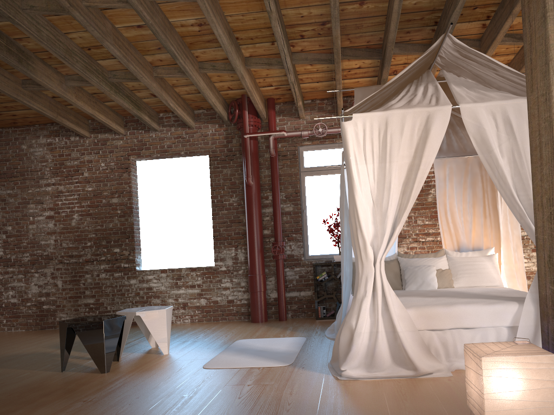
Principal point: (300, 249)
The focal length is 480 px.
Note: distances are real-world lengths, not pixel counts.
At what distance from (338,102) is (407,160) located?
3293 millimetres

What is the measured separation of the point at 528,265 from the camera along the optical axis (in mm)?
7070

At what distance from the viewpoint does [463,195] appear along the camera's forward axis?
5.93 metres

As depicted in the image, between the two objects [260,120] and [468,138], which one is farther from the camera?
[260,120]

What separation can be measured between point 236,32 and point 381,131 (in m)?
2.46

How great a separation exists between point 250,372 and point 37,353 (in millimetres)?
3092

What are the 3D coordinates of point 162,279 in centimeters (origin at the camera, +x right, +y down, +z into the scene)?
(-221, 49, 762)

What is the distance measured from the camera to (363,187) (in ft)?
12.6

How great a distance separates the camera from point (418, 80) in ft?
14.4

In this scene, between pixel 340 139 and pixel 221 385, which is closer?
pixel 221 385

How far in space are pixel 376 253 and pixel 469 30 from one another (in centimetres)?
332

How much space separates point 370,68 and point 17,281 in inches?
256

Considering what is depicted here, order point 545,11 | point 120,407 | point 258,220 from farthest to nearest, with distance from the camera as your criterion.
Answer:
point 258,220, point 120,407, point 545,11

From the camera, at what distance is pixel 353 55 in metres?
5.79

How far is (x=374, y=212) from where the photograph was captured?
389cm

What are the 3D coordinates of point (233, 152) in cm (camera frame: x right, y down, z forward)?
(-107, -152, 752)

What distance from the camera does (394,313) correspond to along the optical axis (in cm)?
378

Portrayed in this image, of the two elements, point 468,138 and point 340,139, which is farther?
point 340,139

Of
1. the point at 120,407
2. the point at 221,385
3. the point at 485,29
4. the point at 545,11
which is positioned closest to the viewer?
the point at 545,11

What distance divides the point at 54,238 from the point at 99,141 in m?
1.75

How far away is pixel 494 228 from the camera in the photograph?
593 centimetres

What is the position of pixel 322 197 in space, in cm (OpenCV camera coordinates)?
(34, -80, 747)

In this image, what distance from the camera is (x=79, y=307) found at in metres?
7.76
